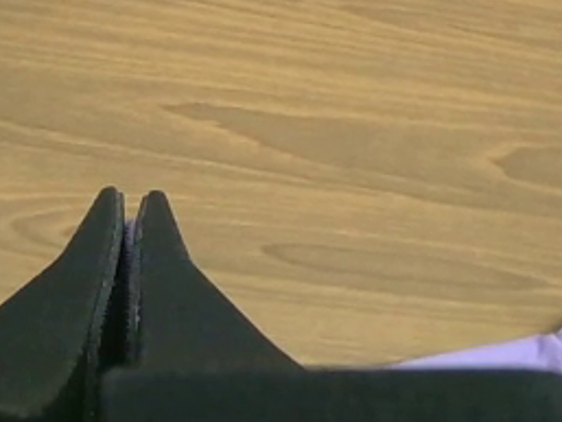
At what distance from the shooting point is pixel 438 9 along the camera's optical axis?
540 mm

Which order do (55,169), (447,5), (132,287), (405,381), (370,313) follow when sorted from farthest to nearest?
(447,5)
(370,313)
(55,169)
(132,287)
(405,381)

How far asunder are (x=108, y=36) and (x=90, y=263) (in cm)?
35.3

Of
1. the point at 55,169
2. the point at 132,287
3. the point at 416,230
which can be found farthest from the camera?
the point at 416,230

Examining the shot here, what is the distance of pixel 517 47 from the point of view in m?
0.55

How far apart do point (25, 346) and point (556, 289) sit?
422mm

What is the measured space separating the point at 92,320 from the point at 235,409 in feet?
0.20

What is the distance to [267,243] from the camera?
418mm

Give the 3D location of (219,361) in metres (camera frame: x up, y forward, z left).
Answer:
(-0.013, 0.080, 0.006)

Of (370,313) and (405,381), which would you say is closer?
(405,381)

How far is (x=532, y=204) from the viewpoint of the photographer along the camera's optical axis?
19.33 inches

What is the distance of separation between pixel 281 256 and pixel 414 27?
0.19 meters

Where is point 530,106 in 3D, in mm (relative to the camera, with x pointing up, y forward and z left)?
(64, 528, -147)

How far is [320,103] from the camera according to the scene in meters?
0.47

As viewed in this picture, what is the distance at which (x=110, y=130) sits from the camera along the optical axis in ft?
1.36

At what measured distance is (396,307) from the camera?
42.9cm

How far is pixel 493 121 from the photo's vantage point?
51.1cm

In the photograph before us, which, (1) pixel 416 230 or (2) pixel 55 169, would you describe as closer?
(2) pixel 55 169

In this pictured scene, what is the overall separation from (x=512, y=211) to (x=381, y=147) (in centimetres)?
7.8

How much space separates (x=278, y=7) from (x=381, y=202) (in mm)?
130

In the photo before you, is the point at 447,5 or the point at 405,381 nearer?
the point at 405,381

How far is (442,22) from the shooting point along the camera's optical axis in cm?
53.6

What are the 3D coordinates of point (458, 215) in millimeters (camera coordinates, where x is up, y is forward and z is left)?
(-1, 469, -92)
